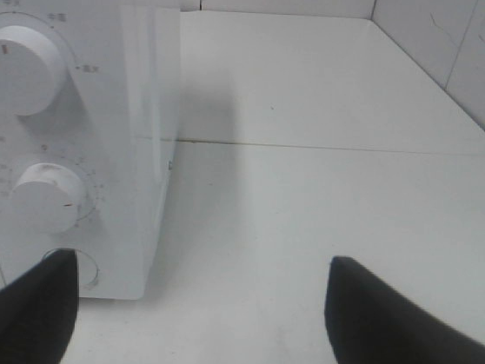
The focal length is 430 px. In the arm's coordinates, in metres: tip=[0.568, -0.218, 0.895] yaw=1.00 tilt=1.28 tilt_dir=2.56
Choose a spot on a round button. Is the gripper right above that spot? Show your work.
Round button: pixel (20, 72)
Going straight down, the gripper lands: below the picture
Offset right in the picture ≈ -0.081 m
Offset up in the picture ≈ 0.105 m
Picture right, in the arm's axes = (cos(yaw), sin(yaw)) = (cos(1.00), sin(1.00)) = (0.540, 0.841)
Picture up, in the arm's axes = (-sin(yaw), cos(yaw)) = (-0.841, 0.540)
Move = offset right * picture right + offset up * picture up = -0.081 * (0.540, 0.841) + 0.105 * (-0.841, 0.540) = (-0.132, -0.011) m
Goal = tip + move = (0.568, -0.218) + (-0.132, -0.011) = (0.436, -0.229) m
Length of the move = sqrt((-0.132)^2 + (-0.011)^2) = 0.132 m
Lined up (within 0.02 m)? 0.132 >= 0.02, so no
